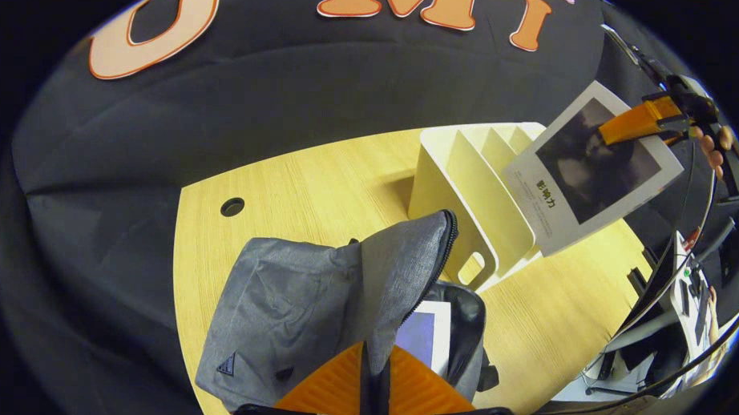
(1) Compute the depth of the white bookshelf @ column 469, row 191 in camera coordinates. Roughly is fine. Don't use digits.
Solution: Four hundred twenty-four millimetres.
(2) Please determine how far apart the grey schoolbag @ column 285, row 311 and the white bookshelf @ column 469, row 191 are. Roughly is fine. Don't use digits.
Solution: Three hundred seventy millimetres.
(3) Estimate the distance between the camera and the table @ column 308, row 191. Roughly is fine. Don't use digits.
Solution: Five hundred forty-seven millimetres.
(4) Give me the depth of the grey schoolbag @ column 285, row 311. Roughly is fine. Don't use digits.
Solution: Three hundred twenty-two millimetres.
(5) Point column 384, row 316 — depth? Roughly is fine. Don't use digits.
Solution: One hundred twenty millimetres.
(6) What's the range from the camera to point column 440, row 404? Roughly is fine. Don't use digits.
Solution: Sixty-six millimetres.
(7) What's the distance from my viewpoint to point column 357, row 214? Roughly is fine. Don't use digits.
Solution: Five hundred ten millimetres.
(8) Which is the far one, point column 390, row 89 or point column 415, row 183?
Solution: Point column 390, row 89.
